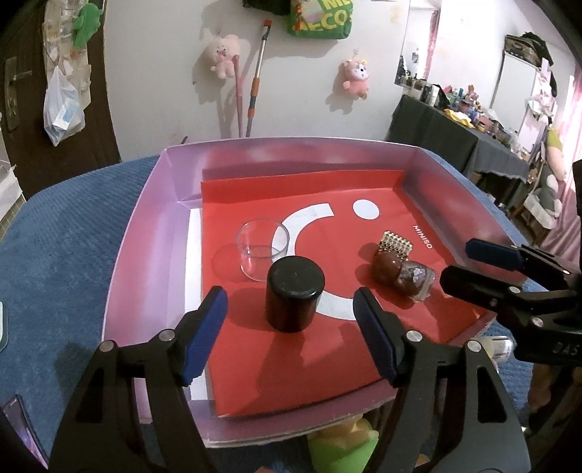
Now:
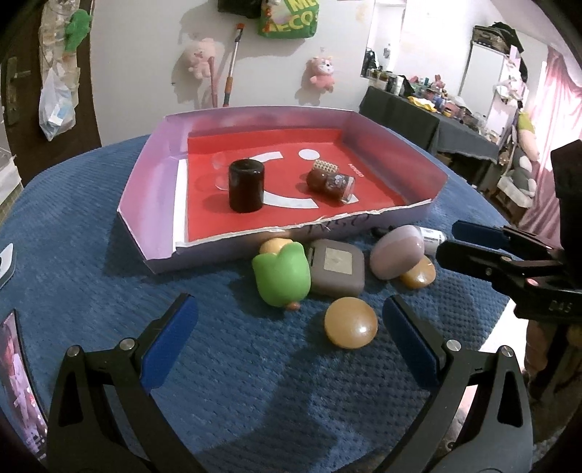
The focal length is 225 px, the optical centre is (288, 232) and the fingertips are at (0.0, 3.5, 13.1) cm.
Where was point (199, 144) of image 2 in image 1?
[218, 191]
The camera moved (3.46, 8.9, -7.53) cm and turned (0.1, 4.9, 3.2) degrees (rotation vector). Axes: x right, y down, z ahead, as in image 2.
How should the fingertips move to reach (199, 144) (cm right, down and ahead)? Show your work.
Same point in image 1: (218, 191)
Lens distortion: too large to triangulate
Depth ≈ 29.1 cm
Right of the camera ≈ -13.0 cm
Down from the camera ≈ -12.8 cm
Offset = (right, down, depth) − fingertips = (-13.0, -12.8, 29.1) − (0.0, 3.5, 13.1) = (-13.0, -16.3, 16.0) cm
Between the fingers? no
